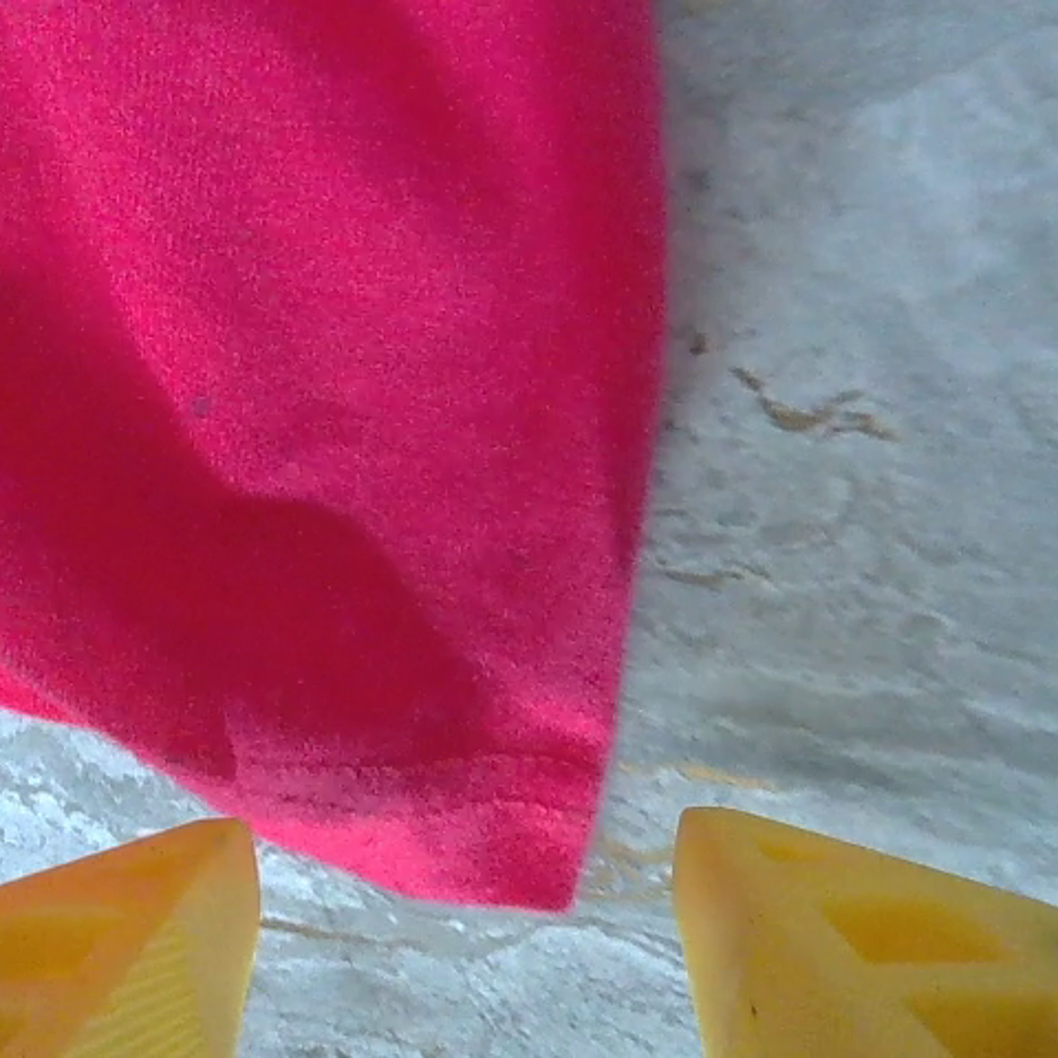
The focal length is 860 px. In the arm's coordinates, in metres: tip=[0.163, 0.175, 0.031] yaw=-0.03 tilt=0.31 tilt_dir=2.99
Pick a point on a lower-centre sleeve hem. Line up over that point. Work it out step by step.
Lower-centre sleeve hem: at (501, 814)
Going straight down, the gripper lands at: (508, 757)
Error right in the picture: about -0.001 m
Error up in the picture: about -0.008 m
Picture right, in the arm's axes = (cos(yaw), sin(yaw)) = (cos(-0.03), sin(-0.03)) = (1.000, -0.030)
Picture up, in the arm's axes = (-sin(yaw), cos(yaw)) = (0.030, 1.000)
Move = error right * picture right + error up * picture up = -0.001 * (1.000, -0.030) + (-0.008) * (0.030, 1.000) = (-0.001, -0.008) m
Goal = tip + move = (0.163, 0.175) + (-0.001, -0.008) = (0.162, 0.167) m
Distance to move = sqrt((-0.001)^2 + (-0.008)^2) = 0.008 m
Lined up before the move (within 0.02 m)? 0.008 < 0.02, so yes
